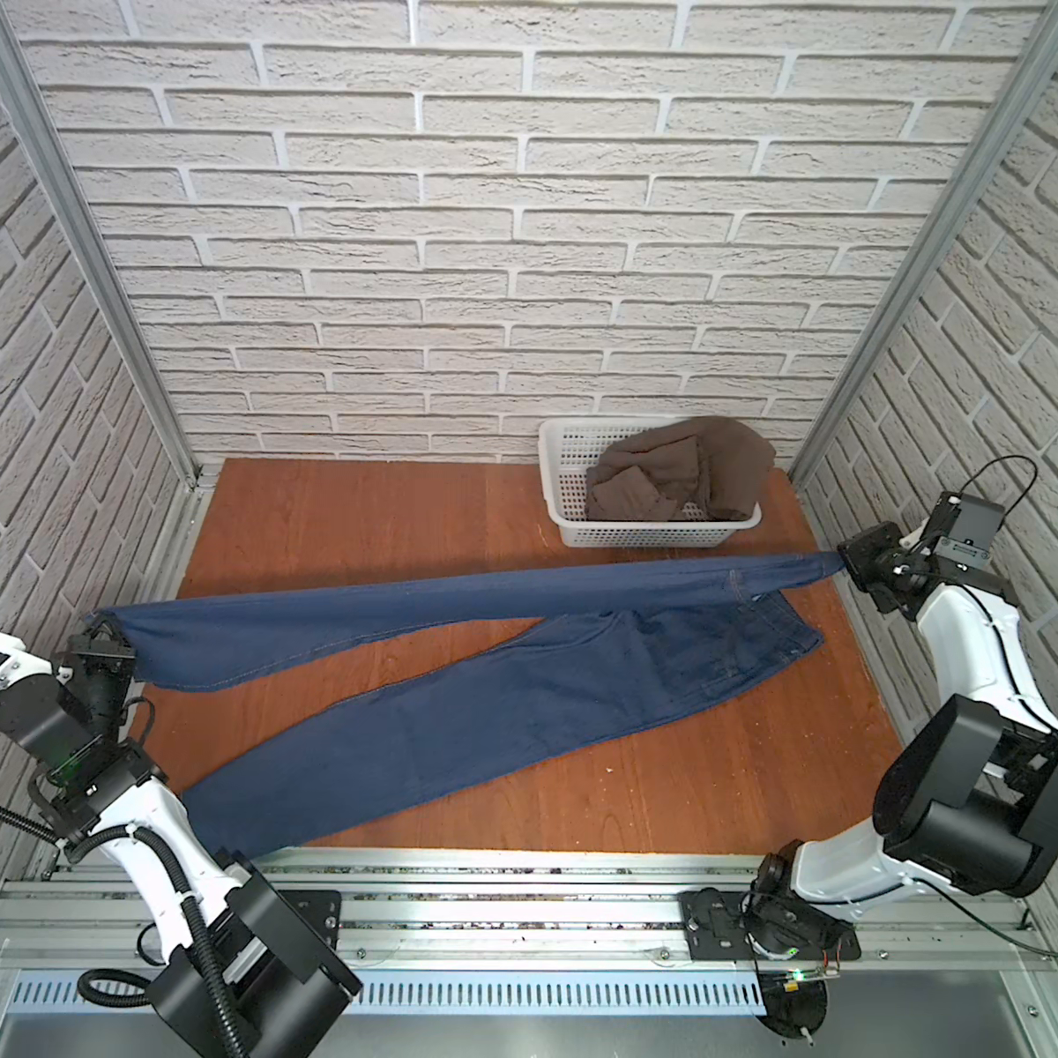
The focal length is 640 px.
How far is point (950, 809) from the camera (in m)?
0.460
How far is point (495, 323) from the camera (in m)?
1.047
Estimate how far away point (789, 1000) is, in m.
0.719
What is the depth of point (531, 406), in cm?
117.7
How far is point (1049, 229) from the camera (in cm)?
75.0
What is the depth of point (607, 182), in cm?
87.6
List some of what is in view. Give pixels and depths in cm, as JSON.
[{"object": "brown trousers", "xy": [704, 468], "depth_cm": 113.9}]
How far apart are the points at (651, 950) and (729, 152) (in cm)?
100.7
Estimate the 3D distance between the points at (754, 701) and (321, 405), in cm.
87.5
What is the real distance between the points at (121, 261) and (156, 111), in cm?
23.0
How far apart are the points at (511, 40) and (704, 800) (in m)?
0.980
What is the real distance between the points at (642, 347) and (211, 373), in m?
0.746
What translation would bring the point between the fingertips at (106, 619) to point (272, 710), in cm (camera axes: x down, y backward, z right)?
15.6, -17.8, 14.3
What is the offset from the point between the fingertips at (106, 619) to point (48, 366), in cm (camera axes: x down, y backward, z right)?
-32.4, -9.5, -13.0
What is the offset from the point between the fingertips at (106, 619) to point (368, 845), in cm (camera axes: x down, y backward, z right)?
29.5, -5.9, 30.0
